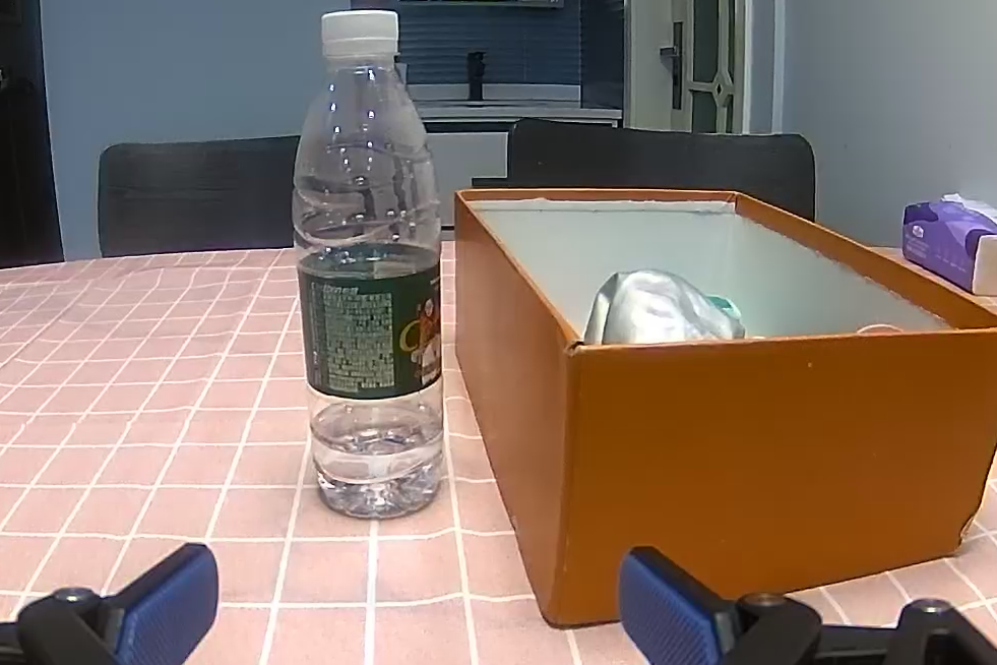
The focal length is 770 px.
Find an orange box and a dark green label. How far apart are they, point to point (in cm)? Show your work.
Orange box: pixel (808, 452), depth: about 26.1 cm
Dark green label: pixel (368, 306), depth: about 31.5 cm
Offset across the image: about 17.7 cm
Depth offset = 31.5 - 26.1 = 5.4 cm
Straight-line distance = sqrt(offset across the image^2 + depth offset^2) = sqrt(17.7^2 + 5.4^2) = 18.5 cm
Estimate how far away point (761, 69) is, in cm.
129.0
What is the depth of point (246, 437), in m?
0.44
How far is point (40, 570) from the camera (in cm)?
31.9
